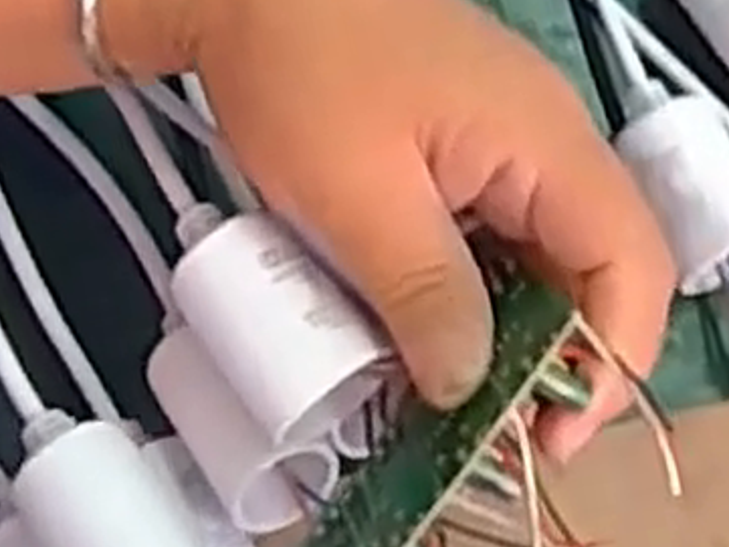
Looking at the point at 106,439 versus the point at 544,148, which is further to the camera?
the point at 106,439

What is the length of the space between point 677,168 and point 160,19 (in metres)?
0.142

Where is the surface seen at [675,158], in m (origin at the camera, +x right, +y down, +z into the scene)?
(0.078, -0.029, 0.390)

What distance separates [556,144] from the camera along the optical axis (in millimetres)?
291

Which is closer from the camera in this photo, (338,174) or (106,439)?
(338,174)

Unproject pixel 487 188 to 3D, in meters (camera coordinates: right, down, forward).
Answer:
(0.024, -0.017, 0.301)

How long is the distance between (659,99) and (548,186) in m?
0.119

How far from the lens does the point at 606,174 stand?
0.946 feet

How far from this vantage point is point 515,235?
31.2cm

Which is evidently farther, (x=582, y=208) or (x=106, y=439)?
(x=106, y=439)

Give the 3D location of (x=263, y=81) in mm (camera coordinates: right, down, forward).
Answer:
(-20, -38, 301)

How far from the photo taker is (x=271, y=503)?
0.342m

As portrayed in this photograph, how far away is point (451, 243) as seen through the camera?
29.9cm

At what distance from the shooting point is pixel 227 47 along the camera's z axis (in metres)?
0.309

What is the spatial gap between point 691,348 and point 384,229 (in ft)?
0.430

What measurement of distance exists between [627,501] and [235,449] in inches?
4.19

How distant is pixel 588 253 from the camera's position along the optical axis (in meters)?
0.289

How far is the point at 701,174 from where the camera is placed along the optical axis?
0.388 metres

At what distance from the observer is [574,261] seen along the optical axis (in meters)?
0.292

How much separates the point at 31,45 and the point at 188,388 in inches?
3.35
